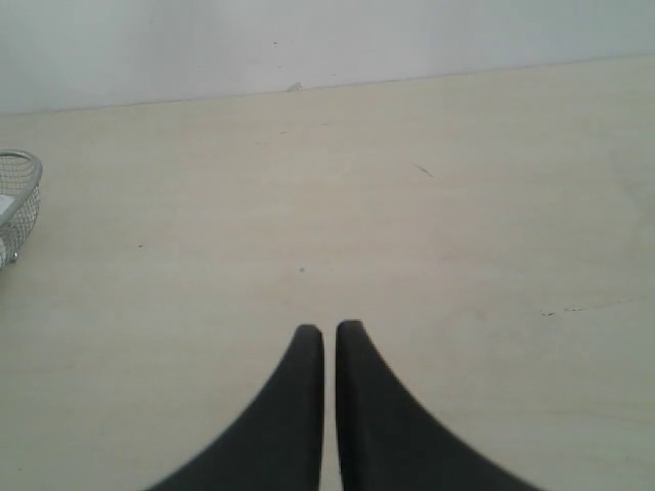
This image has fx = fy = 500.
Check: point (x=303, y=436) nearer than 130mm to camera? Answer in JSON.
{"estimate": true}
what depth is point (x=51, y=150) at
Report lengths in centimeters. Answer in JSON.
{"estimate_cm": 66.4}
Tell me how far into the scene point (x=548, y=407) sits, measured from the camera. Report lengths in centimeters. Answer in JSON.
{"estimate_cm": 28.7}
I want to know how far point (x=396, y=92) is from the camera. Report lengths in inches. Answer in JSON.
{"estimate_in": 26.4}
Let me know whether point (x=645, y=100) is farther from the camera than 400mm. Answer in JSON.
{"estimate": true}
